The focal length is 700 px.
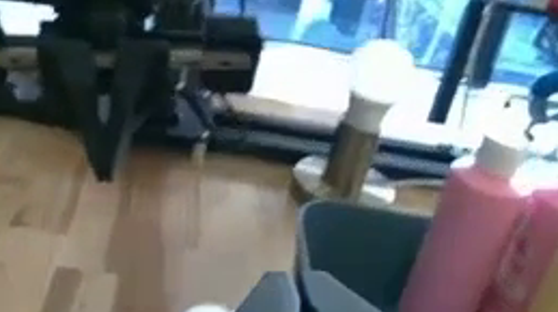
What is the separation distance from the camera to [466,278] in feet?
1.462

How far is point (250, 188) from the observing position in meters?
0.655

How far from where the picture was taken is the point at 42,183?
1.886 feet

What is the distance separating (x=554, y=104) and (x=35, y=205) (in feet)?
10.343

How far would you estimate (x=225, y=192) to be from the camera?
63.5cm

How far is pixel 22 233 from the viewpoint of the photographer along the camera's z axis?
0.508 m

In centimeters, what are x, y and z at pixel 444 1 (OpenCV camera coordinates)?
(77.5, -72.7, 334.6)

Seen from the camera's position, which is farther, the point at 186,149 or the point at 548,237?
the point at 186,149

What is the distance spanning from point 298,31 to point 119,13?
10.233ft

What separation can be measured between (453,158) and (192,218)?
35.3cm

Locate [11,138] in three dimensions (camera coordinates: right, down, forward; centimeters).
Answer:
(-24.8, -1.6, 63.4)

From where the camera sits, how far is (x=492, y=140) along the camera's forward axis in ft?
1.398

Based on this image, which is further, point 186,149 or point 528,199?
point 186,149

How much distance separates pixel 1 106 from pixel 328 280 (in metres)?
0.637

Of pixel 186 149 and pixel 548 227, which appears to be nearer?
pixel 548 227

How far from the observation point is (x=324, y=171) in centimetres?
67.0

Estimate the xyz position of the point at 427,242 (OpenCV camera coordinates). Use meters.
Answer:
(0.096, 0.056, 0.460)

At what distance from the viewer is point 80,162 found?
2.043ft

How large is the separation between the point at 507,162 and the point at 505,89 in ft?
10.707

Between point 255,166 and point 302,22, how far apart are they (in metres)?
2.834

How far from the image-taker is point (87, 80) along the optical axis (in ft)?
1.240
